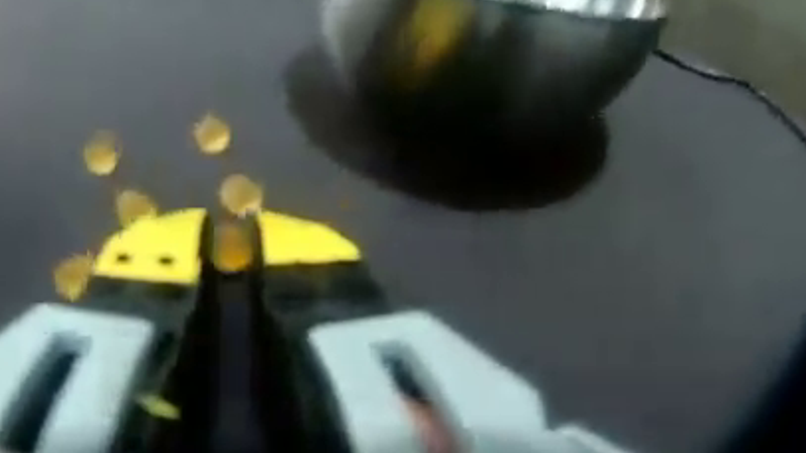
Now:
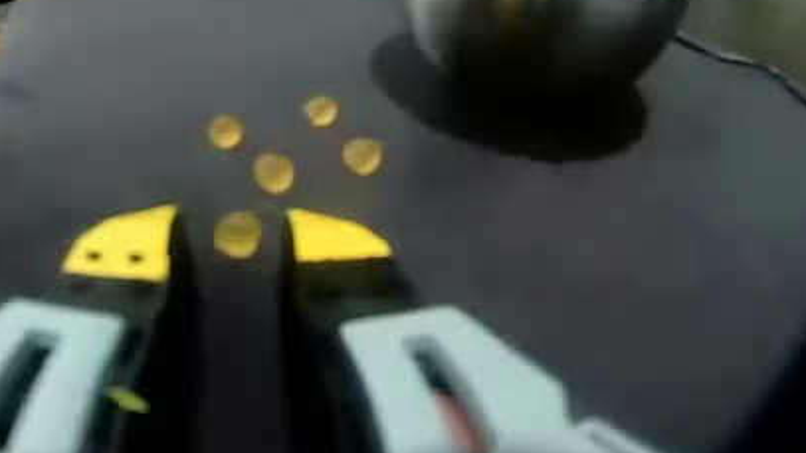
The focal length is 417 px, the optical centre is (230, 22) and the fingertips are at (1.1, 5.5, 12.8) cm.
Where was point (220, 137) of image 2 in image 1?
[95, 161]
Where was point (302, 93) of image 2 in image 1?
[195, 113]
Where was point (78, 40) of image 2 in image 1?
out of view
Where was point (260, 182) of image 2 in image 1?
[121, 218]
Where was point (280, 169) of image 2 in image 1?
[142, 206]
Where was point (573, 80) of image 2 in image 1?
[515, 119]
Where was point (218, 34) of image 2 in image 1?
[133, 38]
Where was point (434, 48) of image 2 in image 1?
[348, 70]
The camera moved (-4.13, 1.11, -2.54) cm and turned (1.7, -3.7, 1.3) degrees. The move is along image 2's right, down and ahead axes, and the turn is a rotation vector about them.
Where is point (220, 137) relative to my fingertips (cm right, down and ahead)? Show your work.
Same point in image 1: (95, 161)
Lens distortion: too large to triangulate
Estimated depth: about 19.3 cm
Right of the camera: about -0.5 cm
Down from the camera: about 5.5 cm
Offset = (right, down, depth) - fingertips = (-0.5, 5.5, 19.3) - (1.1, 5.5, 12.8) = (-1.6, 0.0, 6.5) cm
Would closing now pinch that exact spot? no
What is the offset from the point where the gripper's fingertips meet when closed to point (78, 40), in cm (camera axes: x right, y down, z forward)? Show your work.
Same point in image 1: out of view, so can't triangulate
Estimated depth: about 32.8 cm
Right of the camera: about -12.6 cm
Down from the camera: about 1.5 cm
Offset = (right, down, depth) - fingertips = (-12.6, 1.5, 32.8) - (1.1, 5.5, 12.8) = (-13.7, -4.0, 20.0) cm
Would closing now pinch that exact spot? no
